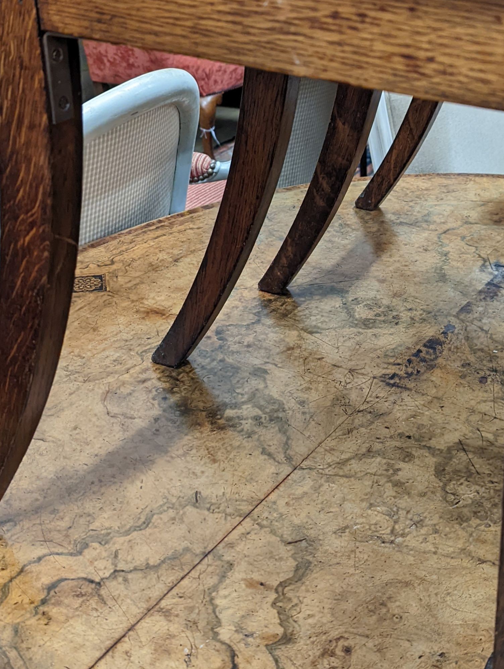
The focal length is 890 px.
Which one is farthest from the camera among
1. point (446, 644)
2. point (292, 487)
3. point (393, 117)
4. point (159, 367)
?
point (393, 117)

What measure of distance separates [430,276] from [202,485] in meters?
0.58

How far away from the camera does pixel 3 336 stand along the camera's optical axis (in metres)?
0.81

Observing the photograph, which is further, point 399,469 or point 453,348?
point 453,348

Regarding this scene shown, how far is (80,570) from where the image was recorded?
862 mm

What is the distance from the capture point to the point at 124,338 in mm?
1227

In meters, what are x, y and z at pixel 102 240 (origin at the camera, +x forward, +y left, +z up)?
(1.49, 0.25, 0.16)

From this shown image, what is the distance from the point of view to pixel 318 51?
20.5 inches

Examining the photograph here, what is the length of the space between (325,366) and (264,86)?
1.19ft

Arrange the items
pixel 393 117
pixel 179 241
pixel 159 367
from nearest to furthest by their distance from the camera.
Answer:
pixel 159 367 < pixel 179 241 < pixel 393 117

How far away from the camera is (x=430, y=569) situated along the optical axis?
84 cm

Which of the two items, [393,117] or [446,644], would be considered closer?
[446,644]

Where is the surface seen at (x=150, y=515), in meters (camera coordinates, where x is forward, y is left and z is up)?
(0.92, 0.10, -0.18)

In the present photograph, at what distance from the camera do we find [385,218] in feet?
5.15

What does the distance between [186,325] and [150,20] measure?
0.56 metres

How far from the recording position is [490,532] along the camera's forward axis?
2.90 feet

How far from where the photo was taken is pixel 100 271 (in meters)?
1.40

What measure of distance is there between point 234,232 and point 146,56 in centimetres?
244

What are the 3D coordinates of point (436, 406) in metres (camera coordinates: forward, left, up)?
(1.06, -0.22, -0.09)

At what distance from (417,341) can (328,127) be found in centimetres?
35

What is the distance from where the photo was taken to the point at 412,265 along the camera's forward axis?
1.40 meters

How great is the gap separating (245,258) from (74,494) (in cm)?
33

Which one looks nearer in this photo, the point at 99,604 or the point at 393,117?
the point at 99,604
